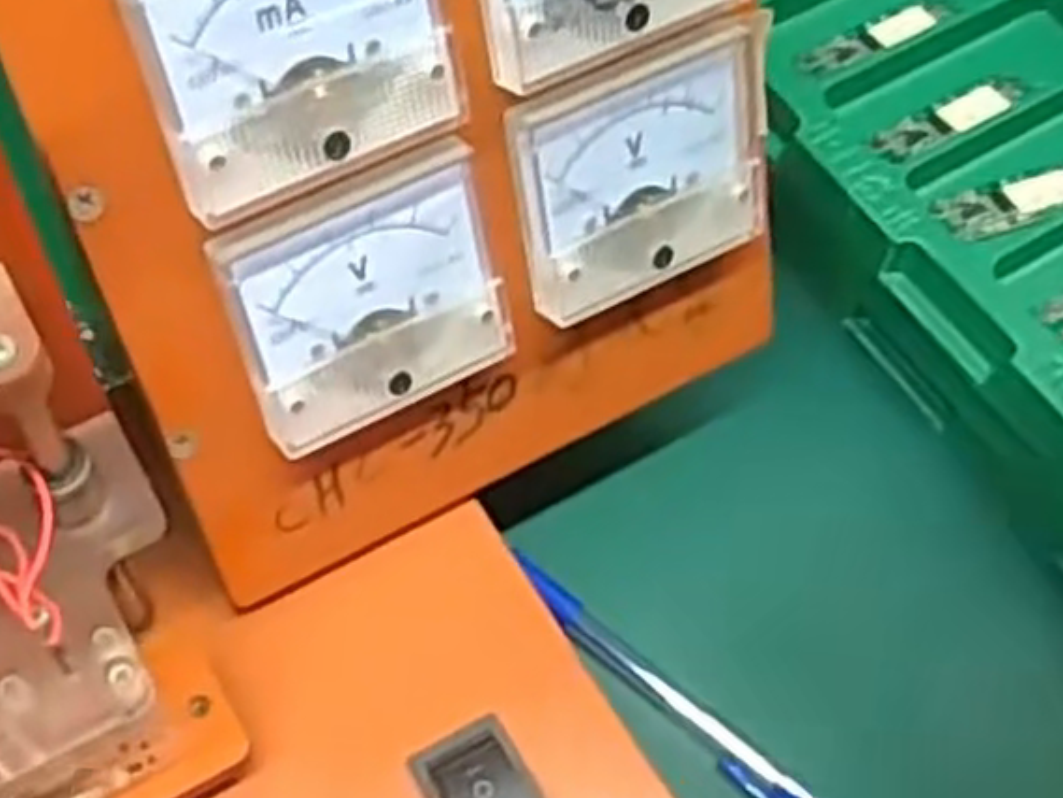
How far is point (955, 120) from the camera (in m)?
0.452
